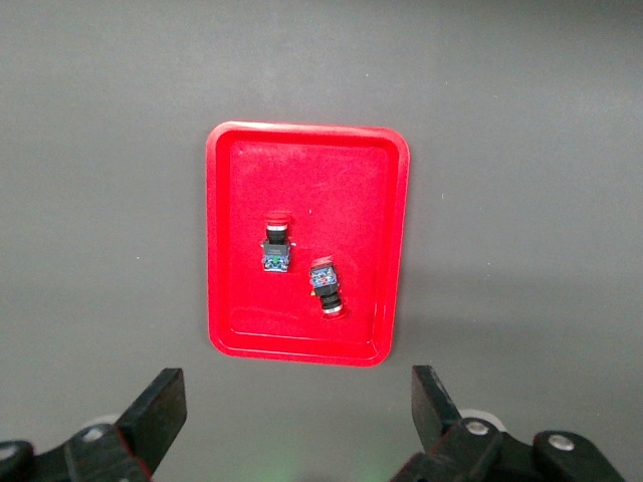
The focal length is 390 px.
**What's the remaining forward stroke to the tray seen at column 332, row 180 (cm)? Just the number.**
38.3

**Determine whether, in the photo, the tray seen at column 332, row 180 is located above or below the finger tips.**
above

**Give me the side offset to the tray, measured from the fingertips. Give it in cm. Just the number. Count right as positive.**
2.0

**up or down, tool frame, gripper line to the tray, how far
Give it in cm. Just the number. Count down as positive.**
-11.8

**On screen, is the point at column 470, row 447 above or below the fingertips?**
below

